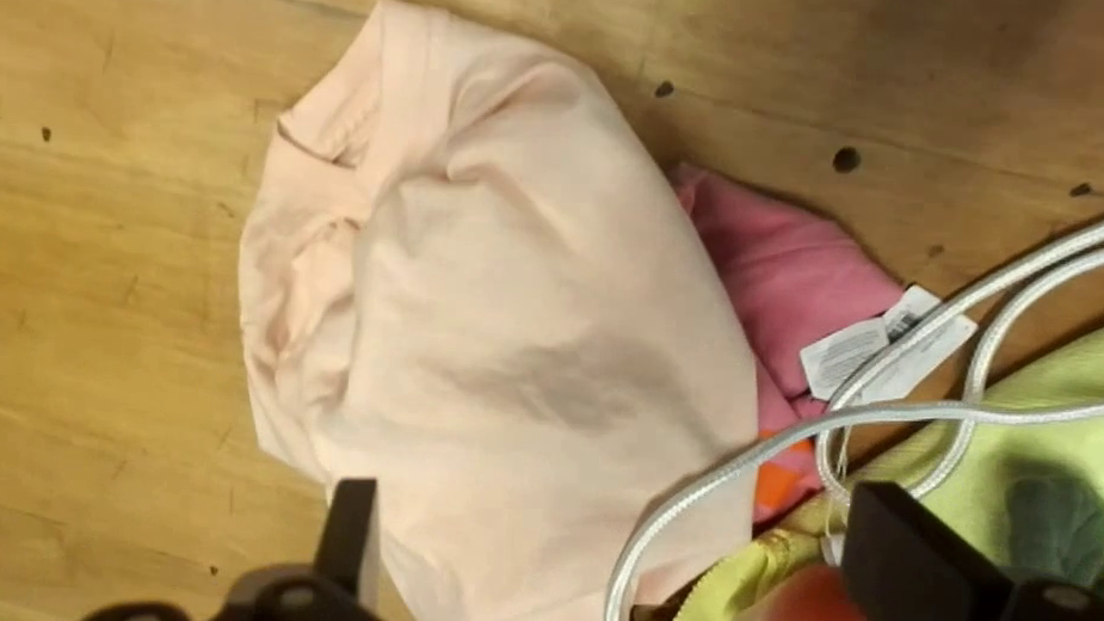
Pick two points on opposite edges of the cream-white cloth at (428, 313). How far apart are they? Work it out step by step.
Real size ~ 20.0 cm
Opposite edges: (247, 223), (717, 458)
Apparent size = sqrt((717 - 247)**2 + (458 - 223)**2) = 525 px
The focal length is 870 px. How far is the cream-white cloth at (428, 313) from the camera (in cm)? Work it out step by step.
Distance = focal length * real size / apparent size = 870 * 20.0 / 525 = 33.1 cm
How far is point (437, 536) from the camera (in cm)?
34.7
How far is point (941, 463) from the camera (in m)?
0.338
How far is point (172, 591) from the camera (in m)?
0.506
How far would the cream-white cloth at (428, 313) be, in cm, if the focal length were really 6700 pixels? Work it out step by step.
Distance = focal length * real size / apparent size = 6700 * 20.0 / 525 = 255.2 cm
